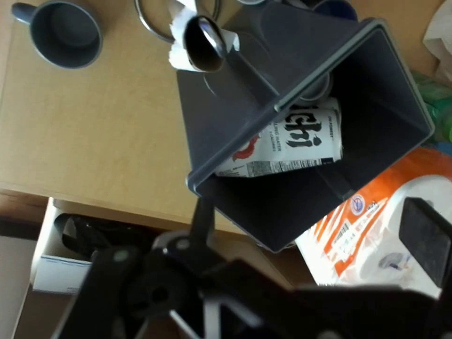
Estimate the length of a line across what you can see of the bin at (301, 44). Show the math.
True size ≈ 21.4 cm
Edge pixels: (187, 185), (388, 32)
Size in pixels = √((388 - 187)² + (185 - 32)²) = 253 px
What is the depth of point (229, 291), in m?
0.086
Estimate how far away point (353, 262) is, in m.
0.538
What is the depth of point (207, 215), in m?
0.137
